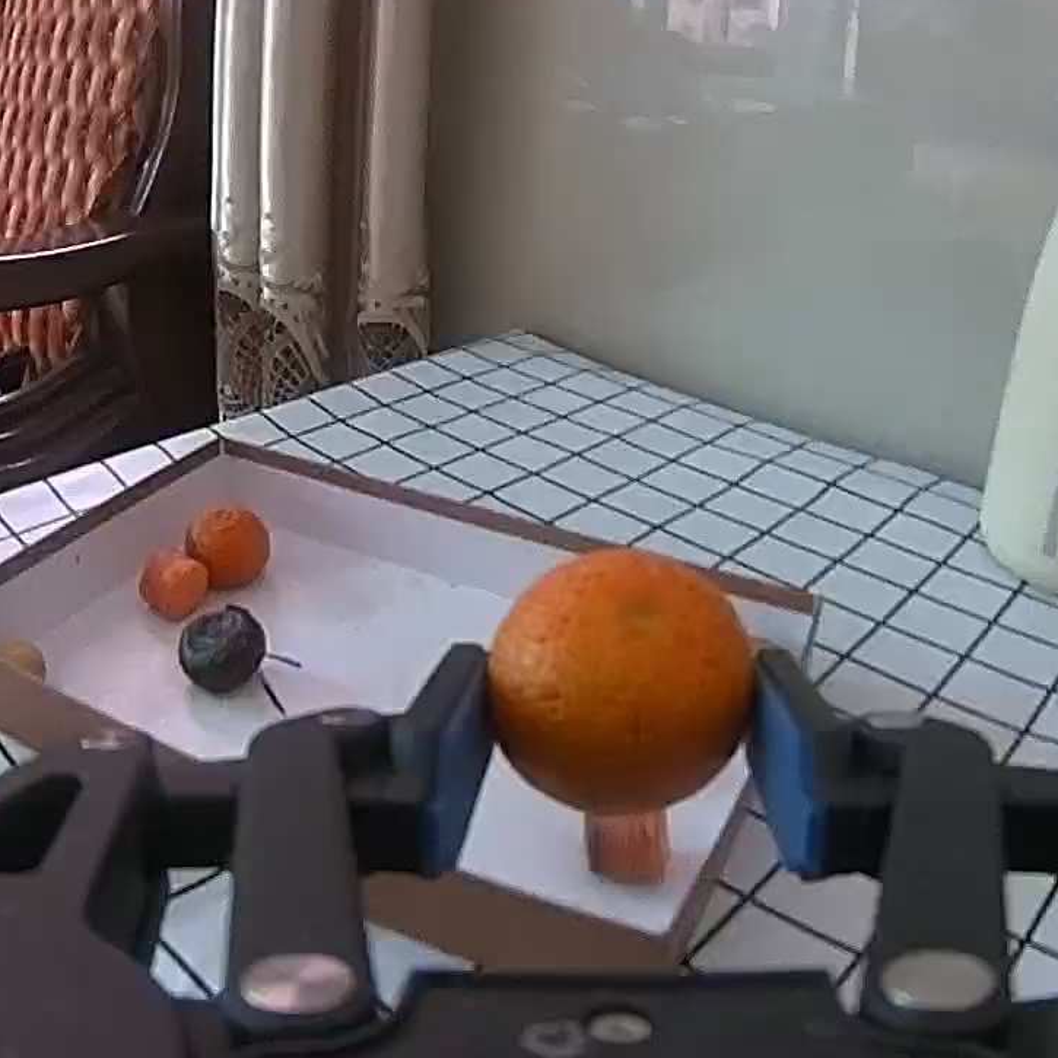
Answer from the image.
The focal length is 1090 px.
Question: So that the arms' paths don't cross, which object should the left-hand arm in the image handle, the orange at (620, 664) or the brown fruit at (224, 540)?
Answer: The brown fruit

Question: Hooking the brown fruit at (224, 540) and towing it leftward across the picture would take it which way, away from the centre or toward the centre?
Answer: Away from the centre

